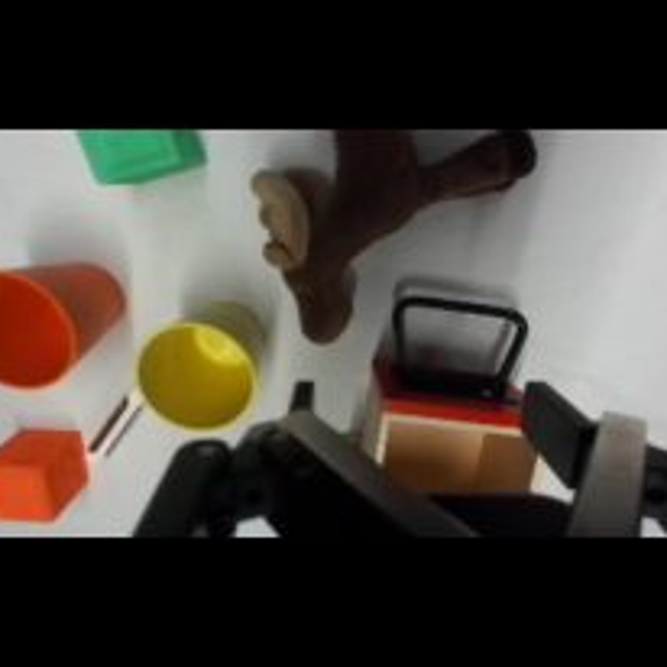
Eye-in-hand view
Which is nearest the camera out of the orange cup @ (43, 318) and the green block @ (140, 153)? Return JSON. -> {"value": "green block"}
What's the camera's distance to the surface at (435, 247)? In m, please. A rough figure will do. Return JSON. -> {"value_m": 0.31}
Estimate the camera's range to the surface at (383, 296). In m, please. A rough figure will do. Return JSON. -> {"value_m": 0.32}
Depth to the orange block @ (33, 471), please. In m, please. A rough figure will do. Return JSON. -> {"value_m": 0.32}
